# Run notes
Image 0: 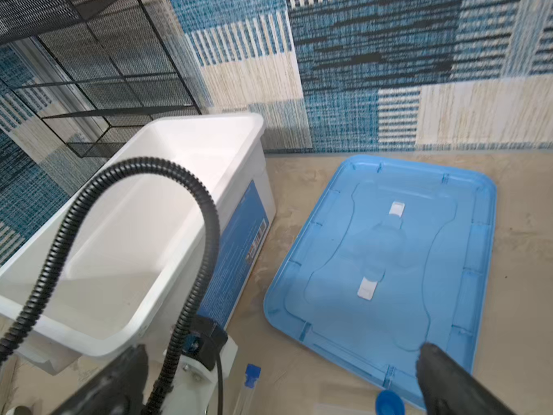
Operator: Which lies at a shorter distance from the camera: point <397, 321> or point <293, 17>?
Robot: Point <397, 321>.
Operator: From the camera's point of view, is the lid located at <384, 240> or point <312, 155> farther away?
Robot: Point <312, 155>.
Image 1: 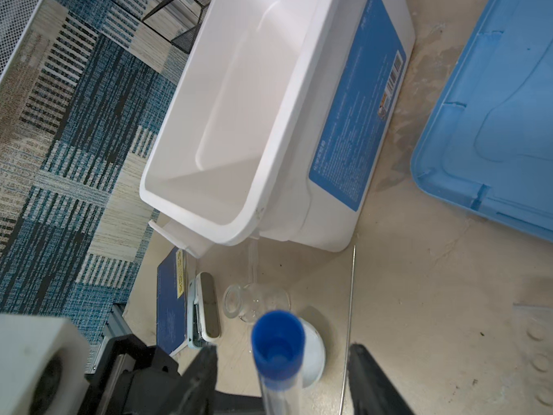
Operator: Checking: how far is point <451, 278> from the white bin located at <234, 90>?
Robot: 34.0 cm.
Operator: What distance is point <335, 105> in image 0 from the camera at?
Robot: 54.1 cm.
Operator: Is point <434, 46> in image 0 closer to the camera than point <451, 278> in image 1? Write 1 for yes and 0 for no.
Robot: 0
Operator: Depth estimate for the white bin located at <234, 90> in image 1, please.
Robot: 39.7 cm.
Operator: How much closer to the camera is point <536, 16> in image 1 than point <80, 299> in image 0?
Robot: 14.1 cm.
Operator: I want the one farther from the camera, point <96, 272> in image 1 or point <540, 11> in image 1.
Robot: Point <96, 272> in image 1.
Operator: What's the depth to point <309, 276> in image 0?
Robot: 40.1 cm.
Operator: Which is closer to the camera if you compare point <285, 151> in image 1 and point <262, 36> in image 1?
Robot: Point <285, 151> in image 1.
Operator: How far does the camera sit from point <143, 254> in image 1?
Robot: 77.7 cm.
